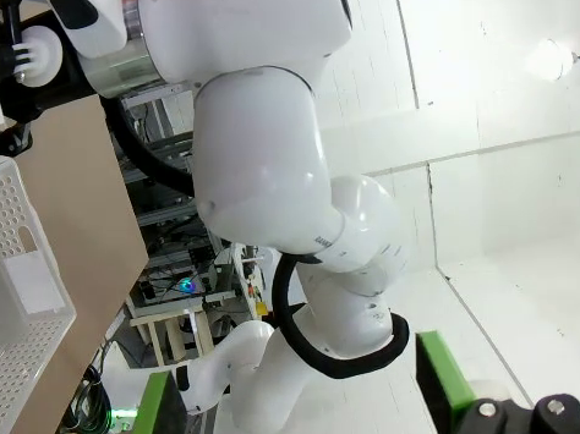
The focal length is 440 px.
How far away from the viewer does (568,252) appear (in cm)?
395.9

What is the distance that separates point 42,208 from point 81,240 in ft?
0.384

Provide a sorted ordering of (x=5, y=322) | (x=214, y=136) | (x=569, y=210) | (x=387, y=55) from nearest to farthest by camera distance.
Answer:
(x=214, y=136)
(x=5, y=322)
(x=387, y=55)
(x=569, y=210)

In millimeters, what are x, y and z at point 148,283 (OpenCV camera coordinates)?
(-961, 446, 2902)

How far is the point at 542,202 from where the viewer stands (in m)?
4.219

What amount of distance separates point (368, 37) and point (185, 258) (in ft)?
8.075

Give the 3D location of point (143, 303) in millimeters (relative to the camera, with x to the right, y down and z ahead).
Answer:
(-987, 583, 2855)

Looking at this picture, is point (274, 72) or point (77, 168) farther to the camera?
point (77, 168)

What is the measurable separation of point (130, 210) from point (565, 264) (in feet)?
13.816

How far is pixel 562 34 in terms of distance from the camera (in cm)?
352.4

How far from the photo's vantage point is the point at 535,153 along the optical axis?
13.232ft

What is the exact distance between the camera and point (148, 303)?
2.850 meters

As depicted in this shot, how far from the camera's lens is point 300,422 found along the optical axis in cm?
304.5

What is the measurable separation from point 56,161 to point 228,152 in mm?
513

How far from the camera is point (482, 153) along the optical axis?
4062 mm

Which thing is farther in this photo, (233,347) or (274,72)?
(233,347)

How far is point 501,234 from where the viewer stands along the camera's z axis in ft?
14.355

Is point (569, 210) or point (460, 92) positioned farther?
point (569, 210)

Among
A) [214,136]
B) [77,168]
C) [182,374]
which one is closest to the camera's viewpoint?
[214,136]

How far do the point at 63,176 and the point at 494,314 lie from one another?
3.709 meters

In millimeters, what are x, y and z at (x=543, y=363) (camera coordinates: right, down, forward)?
(1889, 1070, 2801)

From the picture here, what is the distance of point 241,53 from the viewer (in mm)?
275

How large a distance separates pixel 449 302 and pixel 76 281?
386.4 centimetres
